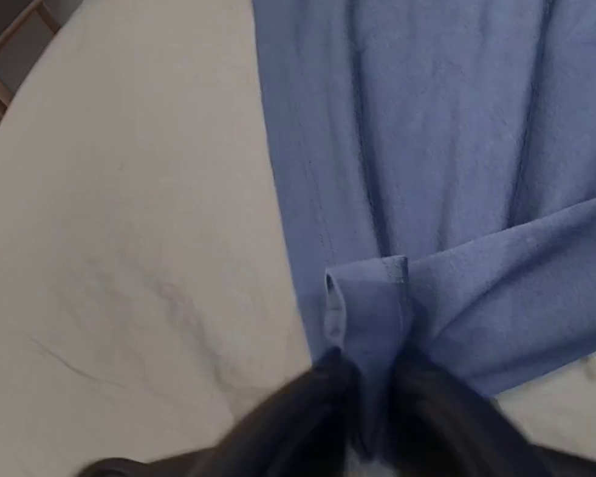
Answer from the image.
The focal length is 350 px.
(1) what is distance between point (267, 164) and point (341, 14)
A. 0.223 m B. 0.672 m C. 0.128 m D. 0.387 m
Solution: C.
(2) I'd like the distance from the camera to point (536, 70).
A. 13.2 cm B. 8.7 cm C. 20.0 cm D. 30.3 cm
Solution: A.
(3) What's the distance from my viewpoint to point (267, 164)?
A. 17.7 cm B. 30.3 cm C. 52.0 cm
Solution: A.
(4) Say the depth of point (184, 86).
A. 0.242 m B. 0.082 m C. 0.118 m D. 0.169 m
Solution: A.
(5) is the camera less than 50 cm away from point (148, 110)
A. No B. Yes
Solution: B.
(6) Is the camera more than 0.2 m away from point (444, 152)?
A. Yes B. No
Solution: B.
